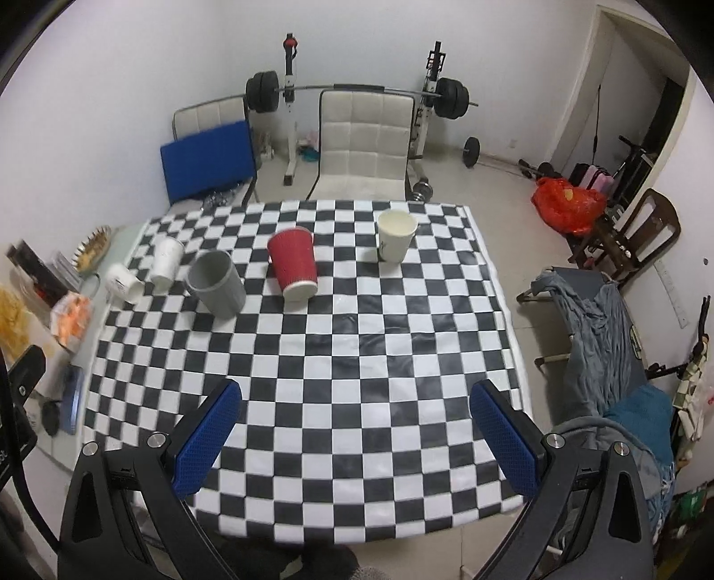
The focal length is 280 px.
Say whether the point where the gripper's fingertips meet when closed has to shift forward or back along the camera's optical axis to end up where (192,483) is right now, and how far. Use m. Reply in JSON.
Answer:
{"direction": "back", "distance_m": 0.068}

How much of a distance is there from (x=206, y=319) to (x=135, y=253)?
0.333 m

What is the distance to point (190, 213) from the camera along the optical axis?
59.5 cm

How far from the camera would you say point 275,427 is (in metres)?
0.363

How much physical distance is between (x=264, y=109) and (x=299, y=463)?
1937mm

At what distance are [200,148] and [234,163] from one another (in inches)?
7.32

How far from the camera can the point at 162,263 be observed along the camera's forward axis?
1.455ft

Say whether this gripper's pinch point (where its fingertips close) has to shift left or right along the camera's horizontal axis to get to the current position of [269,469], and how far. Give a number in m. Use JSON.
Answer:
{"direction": "left", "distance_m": 0.123}

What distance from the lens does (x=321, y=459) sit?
1.128ft

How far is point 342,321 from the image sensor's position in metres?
0.459

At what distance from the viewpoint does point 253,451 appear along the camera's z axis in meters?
0.341

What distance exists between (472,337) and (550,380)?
109.2 cm

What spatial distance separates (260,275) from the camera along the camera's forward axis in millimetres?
501

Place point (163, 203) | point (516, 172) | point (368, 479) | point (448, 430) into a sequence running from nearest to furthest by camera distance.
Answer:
point (368, 479) → point (448, 430) → point (163, 203) → point (516, 172)

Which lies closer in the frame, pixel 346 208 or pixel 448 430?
pixel 448 430

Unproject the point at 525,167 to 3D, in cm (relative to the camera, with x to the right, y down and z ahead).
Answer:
(171.1, -135.4, 212.1)

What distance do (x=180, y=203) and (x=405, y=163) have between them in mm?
1072

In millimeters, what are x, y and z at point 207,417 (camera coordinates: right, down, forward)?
(-52, 40, 81)

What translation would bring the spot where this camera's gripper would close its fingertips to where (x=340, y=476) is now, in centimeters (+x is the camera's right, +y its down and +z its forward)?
(-2.1, 20.6, 20.3)

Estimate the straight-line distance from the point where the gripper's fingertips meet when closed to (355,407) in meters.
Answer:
0.283

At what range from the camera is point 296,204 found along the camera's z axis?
24.04 inches

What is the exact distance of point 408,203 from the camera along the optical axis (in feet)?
2.070

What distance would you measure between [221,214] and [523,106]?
2.618 metres

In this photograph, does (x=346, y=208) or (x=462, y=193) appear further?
(x=462, y=193)

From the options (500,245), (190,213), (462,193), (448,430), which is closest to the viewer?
(448,430)

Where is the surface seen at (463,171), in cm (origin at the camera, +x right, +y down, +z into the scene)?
(93.6, -112.7, 204.3)

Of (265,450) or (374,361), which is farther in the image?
(374,361)
